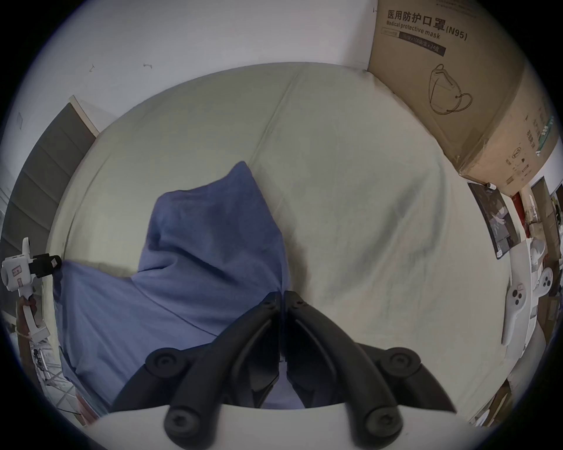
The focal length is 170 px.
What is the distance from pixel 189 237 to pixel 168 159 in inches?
6.35

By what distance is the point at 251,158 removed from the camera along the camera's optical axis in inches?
7.87

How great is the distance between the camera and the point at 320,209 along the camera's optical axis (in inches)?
6.54

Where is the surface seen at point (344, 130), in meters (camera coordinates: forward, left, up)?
(0.220, -0.098, 0.147)

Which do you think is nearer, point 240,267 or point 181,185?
point 240,267

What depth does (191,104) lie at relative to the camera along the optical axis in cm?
30.4

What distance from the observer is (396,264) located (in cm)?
13.9

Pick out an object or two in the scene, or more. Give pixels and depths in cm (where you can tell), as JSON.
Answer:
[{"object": "sleeve", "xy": [213, 231], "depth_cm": 15.7}, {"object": "big cardboard box", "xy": [457, 85]}]

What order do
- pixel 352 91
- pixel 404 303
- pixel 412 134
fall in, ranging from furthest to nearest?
pixel 352 91, pixel 412 134, pixel 404 303

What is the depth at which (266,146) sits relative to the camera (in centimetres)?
20.7

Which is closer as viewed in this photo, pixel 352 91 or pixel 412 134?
pixel 412 134

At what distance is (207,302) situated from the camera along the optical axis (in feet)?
0.445

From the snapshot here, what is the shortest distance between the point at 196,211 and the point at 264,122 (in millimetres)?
175

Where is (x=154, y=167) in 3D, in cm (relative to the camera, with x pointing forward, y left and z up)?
(21.5, 21.3, 9.7)

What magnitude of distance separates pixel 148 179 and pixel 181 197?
0.103 meters

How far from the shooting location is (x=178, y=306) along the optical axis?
13.5cm

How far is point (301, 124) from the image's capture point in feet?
0.743

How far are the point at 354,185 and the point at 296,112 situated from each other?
0.563 ft
